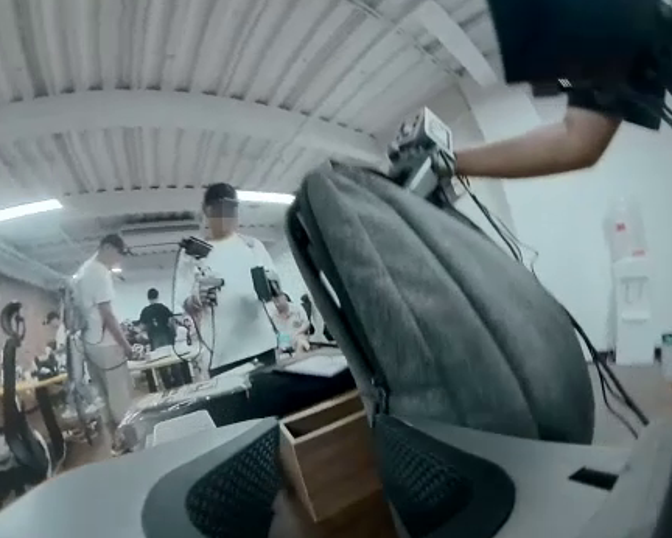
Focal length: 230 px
Q1. Of the light wooden box seen at (x=336, y=450) and point (x=243, y=184), which sits deeper in the scene?
1. point (x=243, y=184) 2. the light wooden box seen at (x=336, y=450)
A1. 1. point (x=243, y=184)

Q2. At what distance from the camera does point (x=209, y=153) appear?
1. 1.26 m 2. 7.77 m 3. 2.32 m 4. 4.24 m
A2. 3. 2.32 m

Q3. Depth estimate for point (x=187, y=159), please.
1. 2.28 m 2. 7.59 m 3. 1.25 m 4. 4.16 m
A3. 1. 2.28 m

